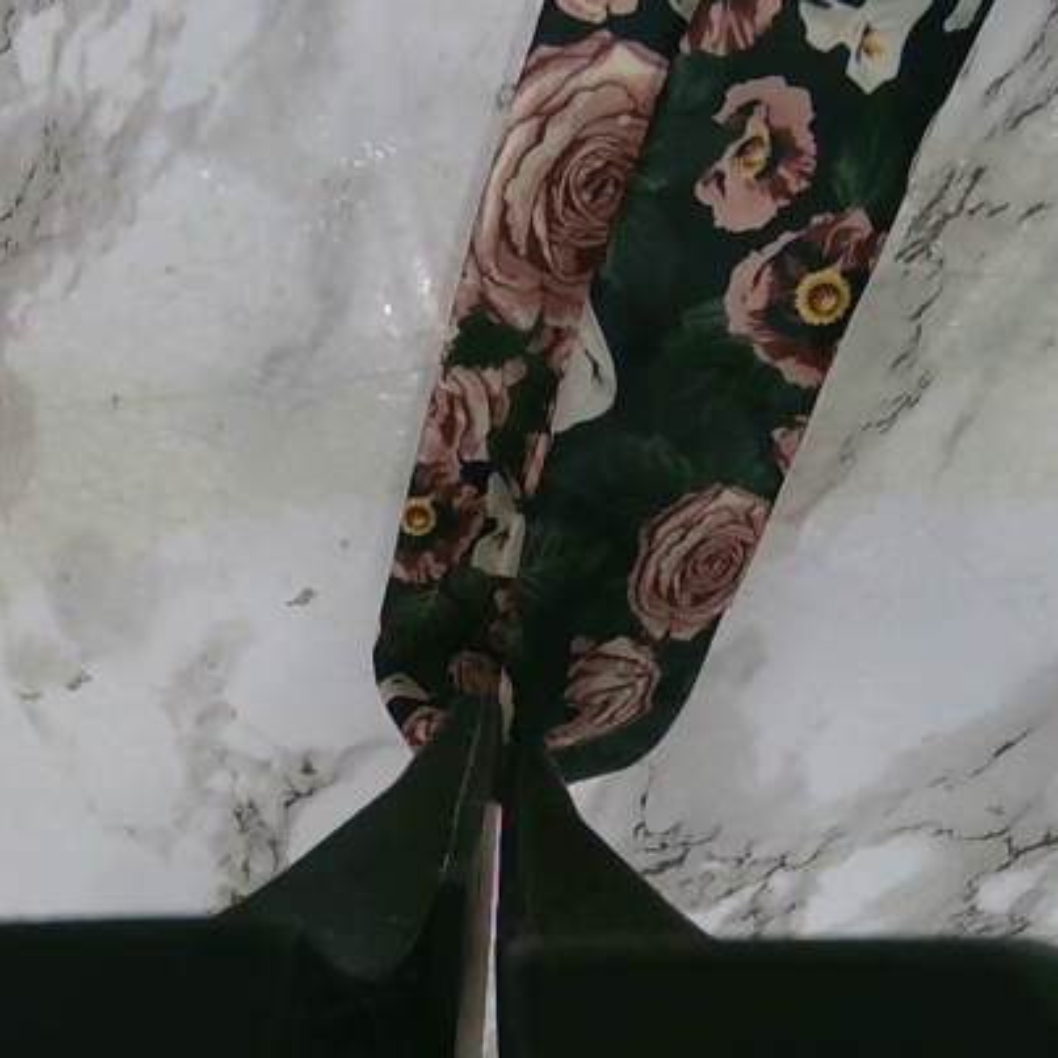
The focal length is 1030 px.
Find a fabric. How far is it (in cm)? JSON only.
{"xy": [691, 198], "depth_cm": 12.8}
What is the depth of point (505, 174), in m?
0.136
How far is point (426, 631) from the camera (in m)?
0.163
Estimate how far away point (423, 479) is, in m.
0.159
